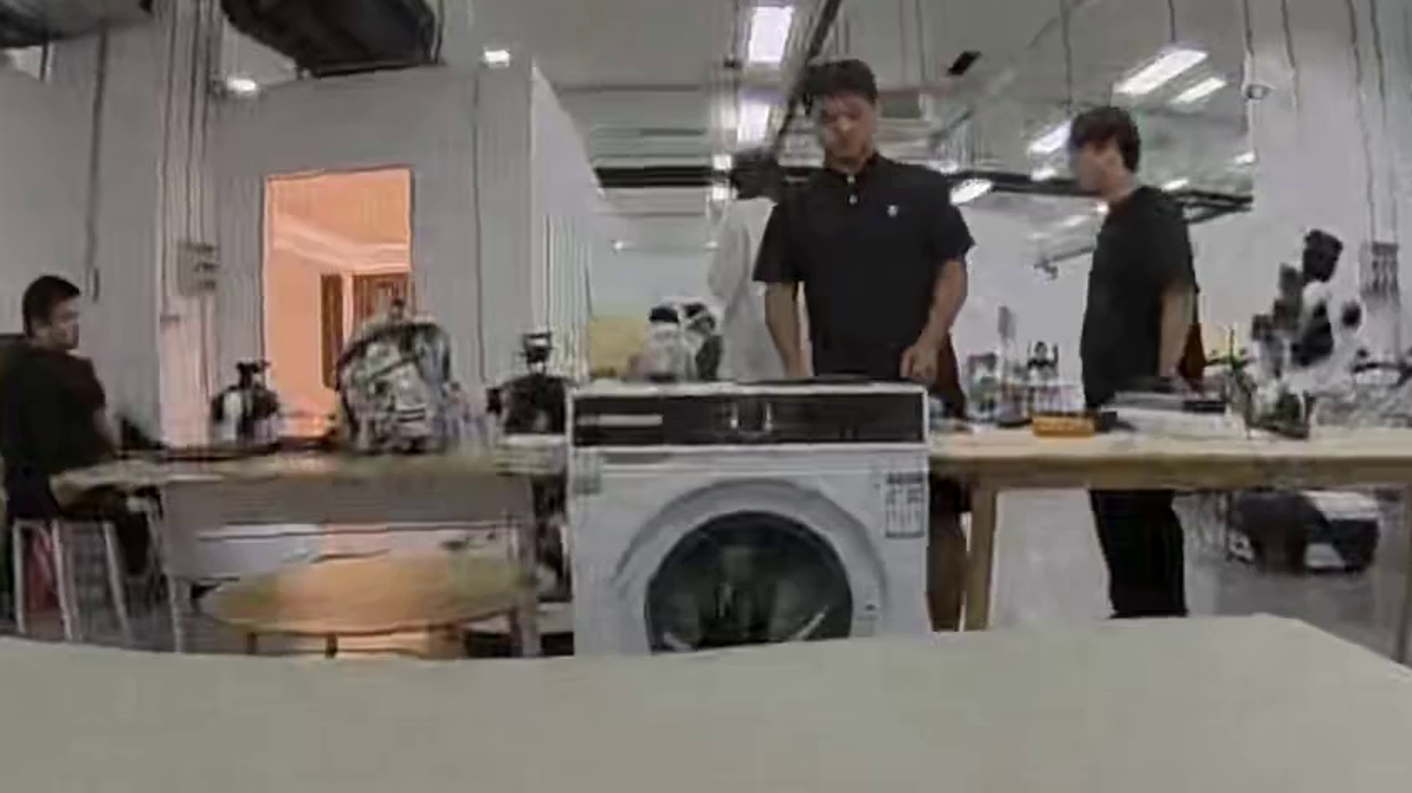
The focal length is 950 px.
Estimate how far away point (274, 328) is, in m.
6.423
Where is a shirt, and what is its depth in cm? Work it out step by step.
Position in the image: (859, 246)
Edges: (810, 342), (908, 165)
Size in the image = √((908 - 810)² + (342 - 165)²) = 202 px
Physical size ≈ 55.6 cm
Depth = focal length × physical size / size in the image = 950 × 55.6 / 202 = 261.5 cm
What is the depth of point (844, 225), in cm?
245.2
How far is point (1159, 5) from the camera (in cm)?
676.6
